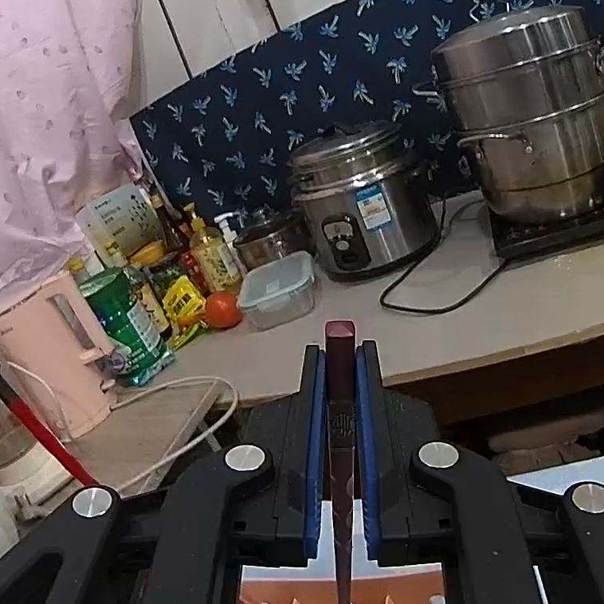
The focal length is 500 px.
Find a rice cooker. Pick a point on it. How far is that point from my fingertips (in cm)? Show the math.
Where the fingertips would meet: pixel (346, 375), depth ~ 12.9 cm
Rice cooker: pixel (358, 187), depth ~ 87.0 cm
Ahead = object depth - fingertip depth = 87.0 - 12.9 = 74.1 cm
Right of the fingertips ~ 2.8 cm
Down from the fingertips ~ -12.8 cm
Distance = sqrt(ahead**2 + right**2 + down**2) = sqrt(74.1**2 + 2.8**2 + (-12.8)**2) = 75.2 cm
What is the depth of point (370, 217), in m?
0.880
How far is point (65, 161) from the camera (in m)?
1.021
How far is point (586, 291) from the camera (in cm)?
61.0
